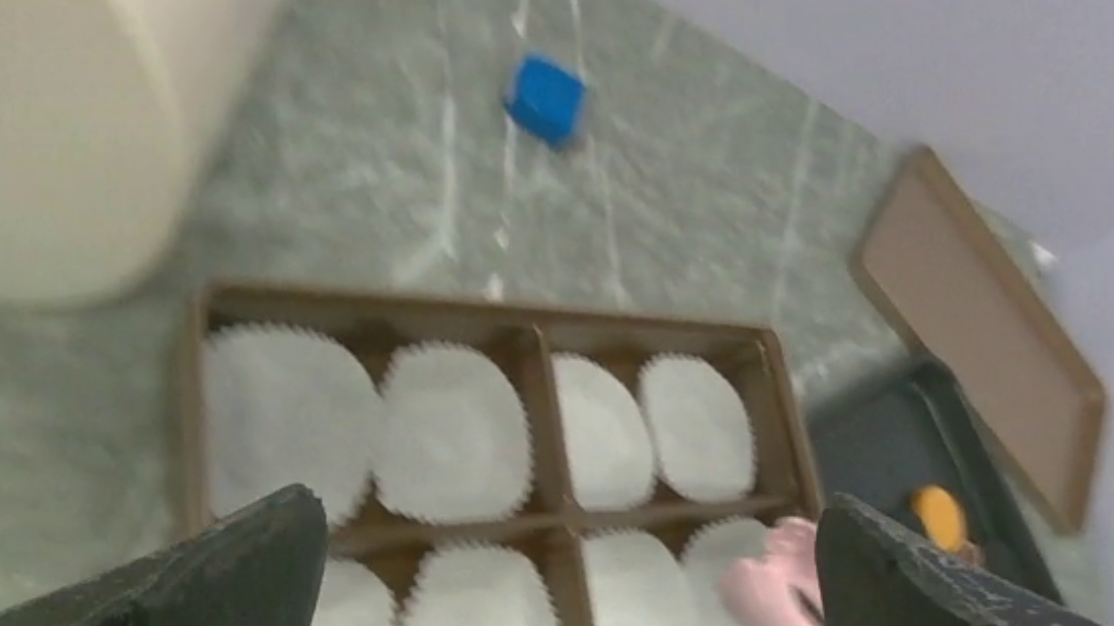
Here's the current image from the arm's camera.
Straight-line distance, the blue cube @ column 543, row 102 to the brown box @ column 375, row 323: 198 mm.
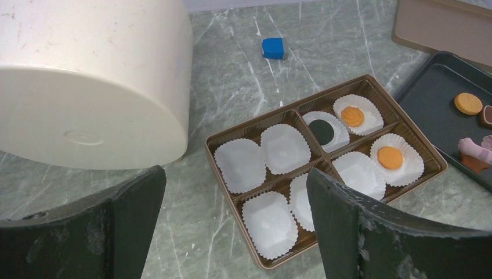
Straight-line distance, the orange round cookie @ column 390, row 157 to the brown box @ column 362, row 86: 133 mm.
